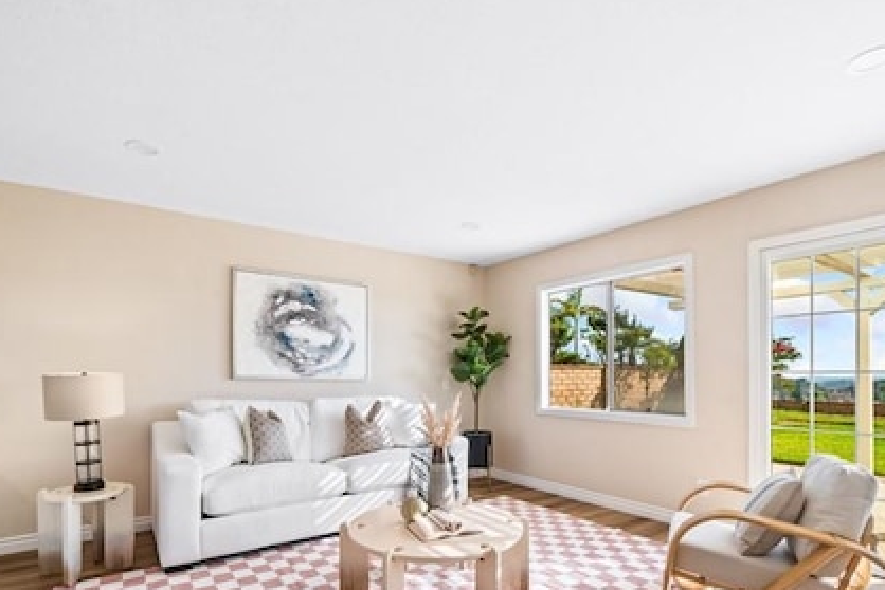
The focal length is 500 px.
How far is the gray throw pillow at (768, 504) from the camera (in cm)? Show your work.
Opposite edges: (797, 472), (742, 554)
Actual span ≈ 40.7 cm
Span in pixels = √((797 − 742)² + (554 − 472)²) = 99 px
Distance from the camera = focal length × actual span ÷ span in pixels = 500 × 40.7 ÷ 99 = 205.6 cm
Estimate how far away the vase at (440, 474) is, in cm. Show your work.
Opposite edges: (440, 447), (440, 509)
Actual span ≈ 33.9 cm
Span in pixels = 509 − 447 = 62 px
Distance from the camera = focal length × actual span ÷ span in pixels = 500 × 33.9 ÷ 62 = 273.4 cm
